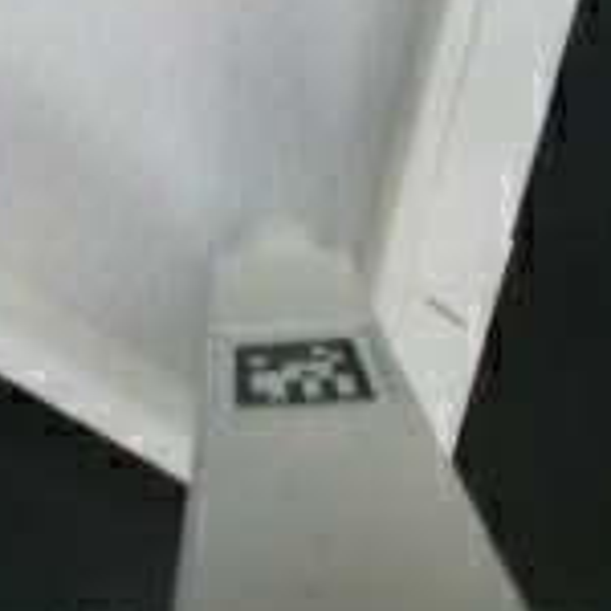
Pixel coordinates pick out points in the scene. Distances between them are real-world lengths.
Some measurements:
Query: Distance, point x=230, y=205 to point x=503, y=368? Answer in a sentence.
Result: The direct distance between point x=230, y=205 and point x=503, y=368 works out to 84 millimeters.
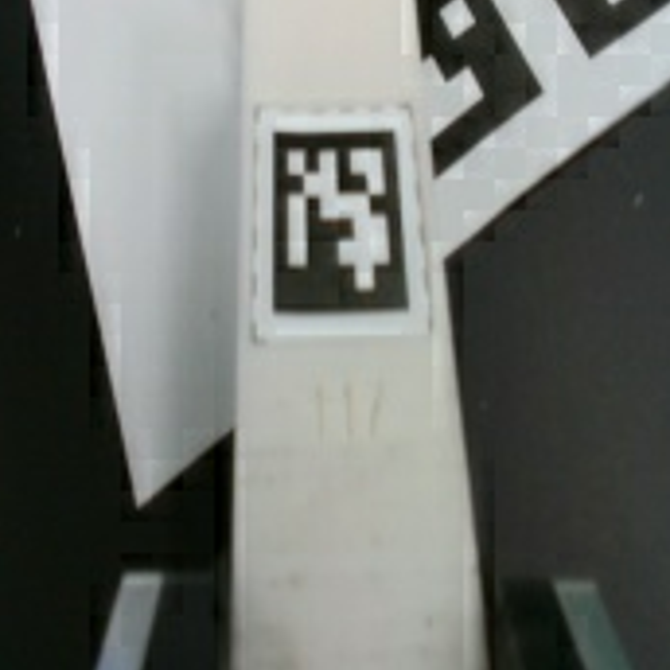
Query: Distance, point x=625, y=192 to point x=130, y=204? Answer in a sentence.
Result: The direct distance between point x=625, y=192 and point x=130, y=204 works out to 106 millimeters.
